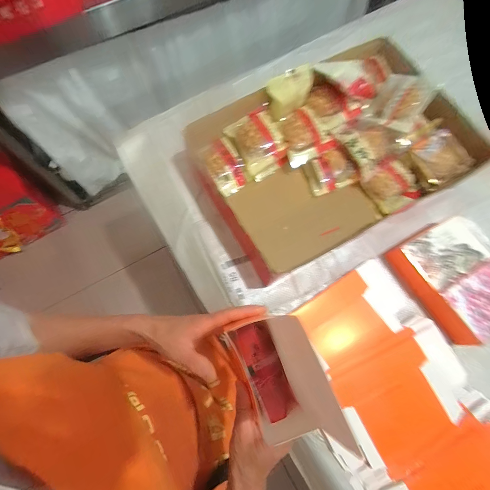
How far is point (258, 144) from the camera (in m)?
0.47
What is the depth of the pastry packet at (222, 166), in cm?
50.0
